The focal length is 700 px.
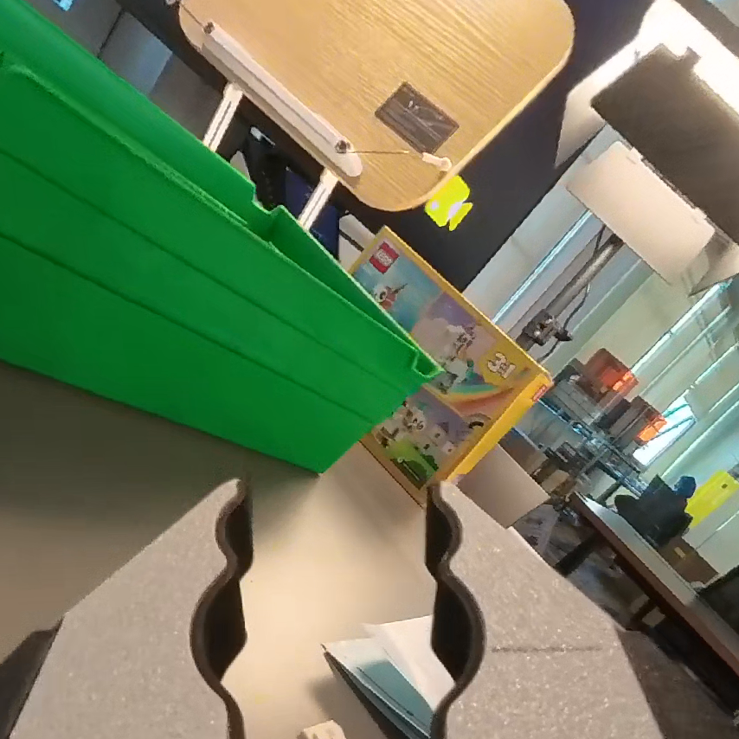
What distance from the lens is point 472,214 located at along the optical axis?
2.454 m

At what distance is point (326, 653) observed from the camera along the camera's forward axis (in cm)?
26.9

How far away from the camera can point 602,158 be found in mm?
920

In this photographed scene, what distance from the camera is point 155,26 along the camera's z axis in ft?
5.232

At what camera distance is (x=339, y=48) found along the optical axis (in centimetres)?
73.6

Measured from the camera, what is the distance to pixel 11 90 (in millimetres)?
235

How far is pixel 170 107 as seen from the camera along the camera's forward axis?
2.651 m

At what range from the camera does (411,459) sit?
578 millimetres

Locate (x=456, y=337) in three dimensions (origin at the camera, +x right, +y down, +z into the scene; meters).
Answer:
(0.068, -0.012, 0.585)

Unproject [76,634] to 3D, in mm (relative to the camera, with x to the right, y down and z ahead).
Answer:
(-39, 36, 86)

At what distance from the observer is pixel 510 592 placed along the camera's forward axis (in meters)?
0.097
